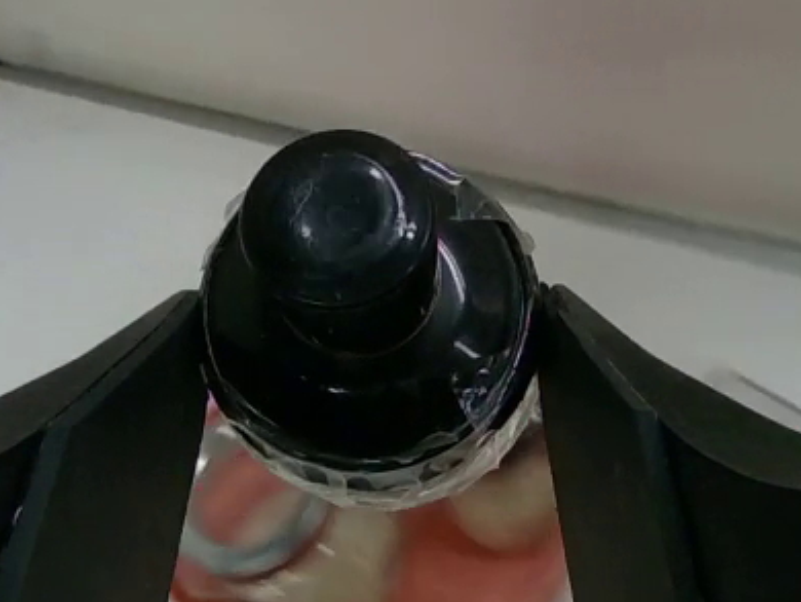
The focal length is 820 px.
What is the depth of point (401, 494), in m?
0.134
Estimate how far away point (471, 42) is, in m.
0.483
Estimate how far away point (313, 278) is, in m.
0.114
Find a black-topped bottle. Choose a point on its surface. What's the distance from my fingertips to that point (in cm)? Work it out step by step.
Where the fingertips would meet: pixel (376, 306), depth ≈ 14.9 cm
Black-topped bottle: pixel (370, 282), depth ≈ 11.4 cm
Ahead = object depth − fingertip depth = 11.4 − 14.9 = -3.5 cm
Right of the fingertips ≈ 0.0 cm
Down from the fingertips ≈ -0.8 cm
Straight-line distance = √(ahead² + right² + down²) = √((-3.5)² + 0.0² + (-0.8)²) = 3.6 cm
